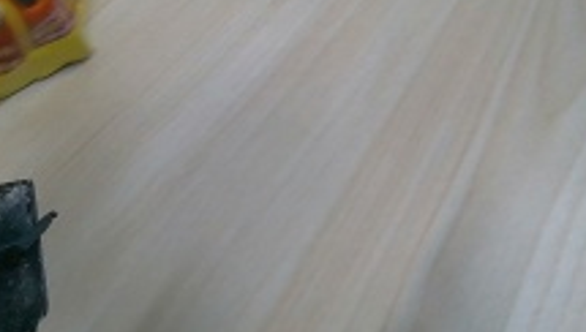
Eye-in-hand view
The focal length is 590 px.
[INFO] distance from camera to the spot at pixel (429, 44): 0.169 m
[INFO] point-to-point distance the spot at pixel (211, 167)–the spot at pixel (429, 44): 0.073 m
[INFO] Distance (the spot at pixel (331, 238), the spot at pixel (186, 63)): 0.060 m
[INFO] real distance the spot at pixel (475, 164) to the spot at pixel (293, 142): 0.047 m
[INFO] camera depth of the spot at pixel (186, 63): 0.155 m
[INFO] range to the spot at pixel (175, 34): 0.160 m
[INFO] distance camera to the spot at pixel (475, 164): 0.151 m
